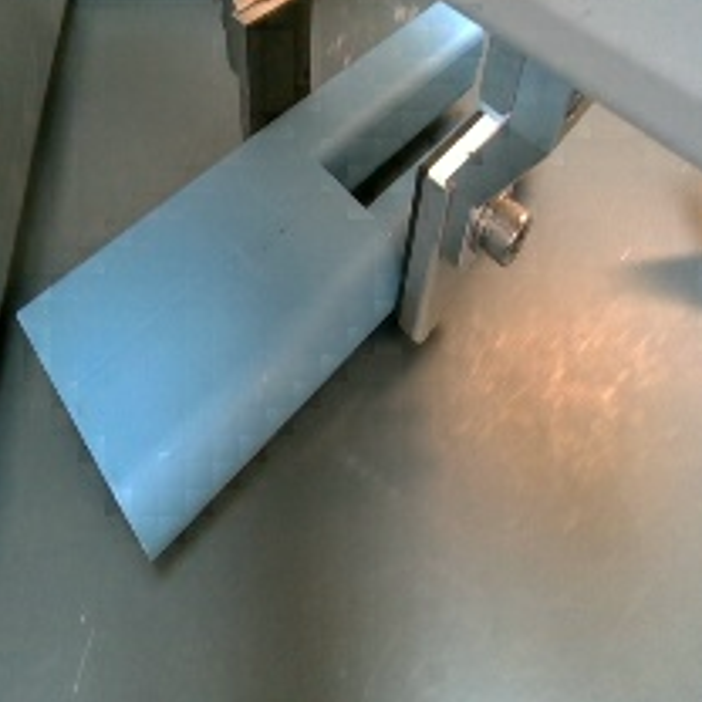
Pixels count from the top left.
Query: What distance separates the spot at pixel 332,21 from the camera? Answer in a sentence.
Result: The camera is 213 mm from the spot at pixel 332,21.
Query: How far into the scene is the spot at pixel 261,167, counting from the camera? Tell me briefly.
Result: Around 131 mm.
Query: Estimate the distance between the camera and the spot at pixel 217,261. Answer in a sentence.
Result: It's about 116 mm away.
